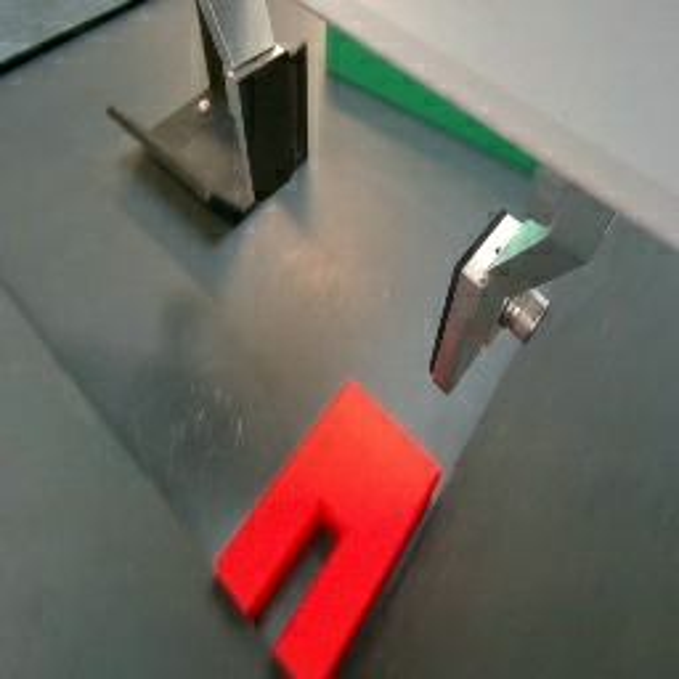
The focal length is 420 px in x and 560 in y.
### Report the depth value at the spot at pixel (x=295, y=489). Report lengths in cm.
Around 20.6cm.

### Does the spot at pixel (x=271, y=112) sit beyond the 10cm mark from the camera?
Yes.

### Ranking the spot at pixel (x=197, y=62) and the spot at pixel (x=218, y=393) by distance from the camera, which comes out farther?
The spot at pixel (x=197, y=62).

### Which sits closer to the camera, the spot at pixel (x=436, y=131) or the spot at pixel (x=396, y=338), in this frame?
The spot at pixel (x=396, y=338).

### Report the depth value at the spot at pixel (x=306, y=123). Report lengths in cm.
Around 33.7cm.

